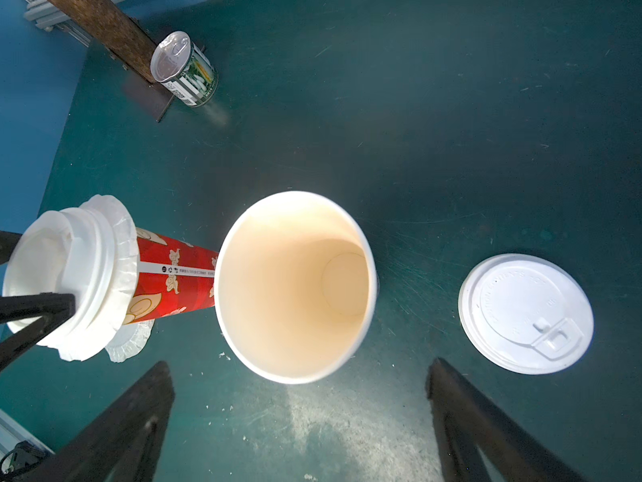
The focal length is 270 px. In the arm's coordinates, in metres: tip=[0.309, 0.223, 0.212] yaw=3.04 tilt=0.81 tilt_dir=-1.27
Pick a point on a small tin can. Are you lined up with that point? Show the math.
Small tin can: at (184, 68)
Spot straight below the gripper: (321, 364)
Offset right in the image ≈ -0.221 m
Offset up in the image ≈ 0.321 m
Image right, in the arm's axes = (cos(yaw), sin(yaw)) = (cos(3.04), sin(3.04)) = (-0.995, 0.101)
Image up, in the arm's axes = (-sin(yaw), cos(yaw)) = (-0.101, -0.995)
Move = offset right × image right + offset up × image up = -0.221 × (-0.995, 0.101) + 0.321 × (-0.101, -0.995) = (0.187, -0.342) m
Target = tip + move = (0.309, 0.223) + (0.187, -0.342) = (0.496, -0.119) m
Distance to move = √(0.187² + (-0.342)²) = 0.390 m
Lined up (within 0.02 m)? 0.390 ≥ 0.02, so no
